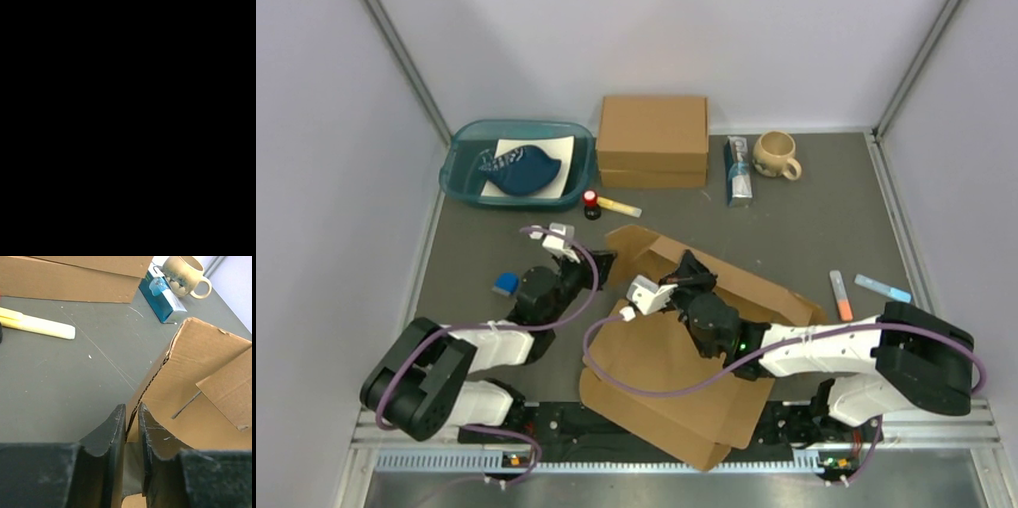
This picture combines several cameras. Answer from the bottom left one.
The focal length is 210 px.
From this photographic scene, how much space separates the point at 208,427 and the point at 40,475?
0.714 feet

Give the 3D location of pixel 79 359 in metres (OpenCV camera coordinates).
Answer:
(-0.069, -0.034, 0.304)

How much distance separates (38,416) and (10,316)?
14.2 cm

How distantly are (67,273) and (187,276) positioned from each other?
0.973ft

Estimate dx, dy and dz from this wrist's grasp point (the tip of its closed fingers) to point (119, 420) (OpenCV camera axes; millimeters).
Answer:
(-7, 1, -40)

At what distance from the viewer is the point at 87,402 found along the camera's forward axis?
27.3 centimetres

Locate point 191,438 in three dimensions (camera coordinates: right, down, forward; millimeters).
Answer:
(76, 65, 235)

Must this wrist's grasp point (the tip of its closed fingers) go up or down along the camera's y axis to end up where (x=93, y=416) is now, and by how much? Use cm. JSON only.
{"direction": "down", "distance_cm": 2.4}

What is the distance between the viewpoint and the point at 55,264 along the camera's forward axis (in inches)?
11.78

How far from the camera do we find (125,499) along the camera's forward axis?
22.4cm

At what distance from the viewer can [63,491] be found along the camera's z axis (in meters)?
0.030

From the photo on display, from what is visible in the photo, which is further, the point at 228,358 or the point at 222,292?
the point at 222,292

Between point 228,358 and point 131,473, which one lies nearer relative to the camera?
point 228,358

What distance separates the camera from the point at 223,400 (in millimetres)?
141

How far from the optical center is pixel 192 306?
0.565 meters

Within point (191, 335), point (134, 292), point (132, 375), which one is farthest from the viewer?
point (134, 292)

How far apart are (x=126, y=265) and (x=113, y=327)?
107 millimetres

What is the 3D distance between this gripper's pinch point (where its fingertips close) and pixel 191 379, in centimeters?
6.1

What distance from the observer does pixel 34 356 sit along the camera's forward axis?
27.4 centimetres

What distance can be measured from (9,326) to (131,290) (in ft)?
0.784

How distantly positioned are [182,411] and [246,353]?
0.081 metres

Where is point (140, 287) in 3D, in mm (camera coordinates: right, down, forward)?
(33, -227, 491)

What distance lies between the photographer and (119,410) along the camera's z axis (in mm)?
128

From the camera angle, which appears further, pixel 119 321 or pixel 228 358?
pixel 119 321

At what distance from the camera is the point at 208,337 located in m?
0.148

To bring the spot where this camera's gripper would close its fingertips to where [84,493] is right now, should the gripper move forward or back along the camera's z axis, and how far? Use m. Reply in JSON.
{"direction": "back", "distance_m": 0.109}

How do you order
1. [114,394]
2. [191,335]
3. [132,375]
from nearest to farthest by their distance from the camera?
[191,335]
[114,394]
[132,375]
